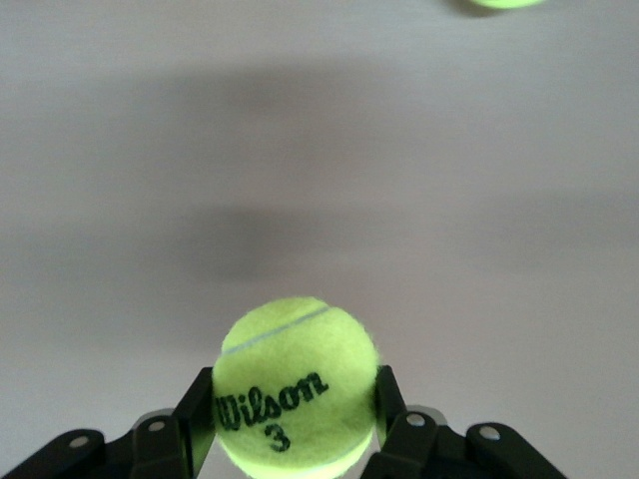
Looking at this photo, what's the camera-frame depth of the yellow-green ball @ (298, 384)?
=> Around 0.129 m.
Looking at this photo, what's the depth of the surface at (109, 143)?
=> Around 0.304 m.
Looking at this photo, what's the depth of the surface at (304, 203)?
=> Around 0.317 m.
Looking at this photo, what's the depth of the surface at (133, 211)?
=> Around 0.330 m.
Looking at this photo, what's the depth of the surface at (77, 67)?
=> Around 0.279 m.
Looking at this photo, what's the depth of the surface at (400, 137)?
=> Around 0.287 m.
